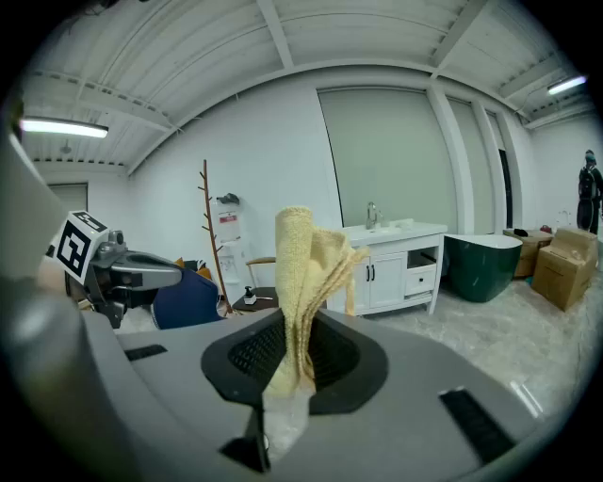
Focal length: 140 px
Estimate the real-world distance between the spot at pixel 328,184 and the spot at pixel 231,209. I need it in m. Just the number. Answer: 1.05
How far do you reckon the spot at pixel 220,153 is from the yellow cloth at pixel 303,272? I need it in m. Just the number. Answer: 2.07
Is the spot at pixel 276,358 located more distant from the camera compared to the spot at pixel 330,143? Answer: No.
